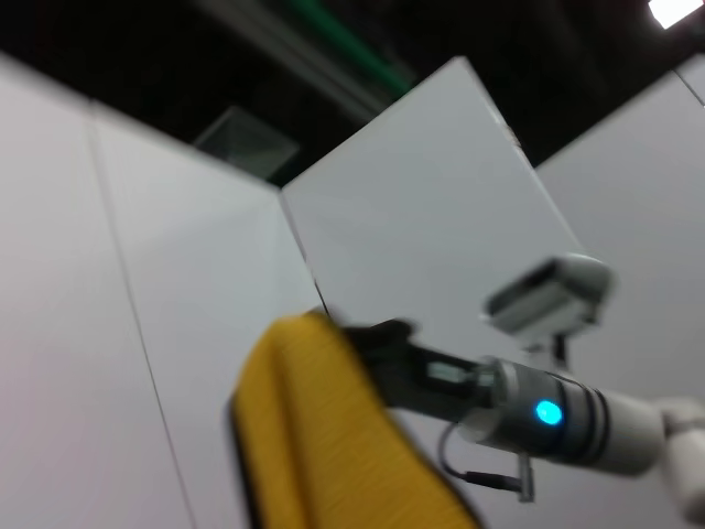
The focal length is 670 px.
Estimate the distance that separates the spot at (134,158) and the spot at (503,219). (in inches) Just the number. 19.9
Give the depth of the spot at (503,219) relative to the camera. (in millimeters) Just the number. 947
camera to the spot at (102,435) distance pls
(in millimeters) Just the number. 608
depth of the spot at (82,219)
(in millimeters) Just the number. 736
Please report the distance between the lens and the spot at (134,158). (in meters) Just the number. 0.870
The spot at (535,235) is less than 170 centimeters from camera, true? yes
